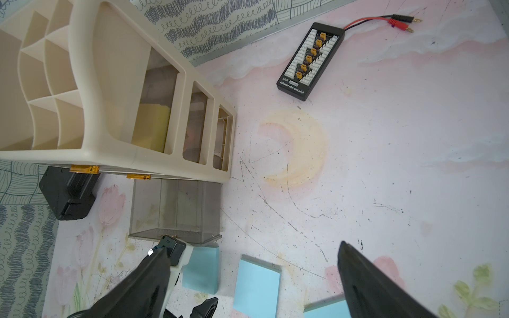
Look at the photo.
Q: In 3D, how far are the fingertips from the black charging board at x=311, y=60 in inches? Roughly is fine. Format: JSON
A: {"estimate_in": 14}
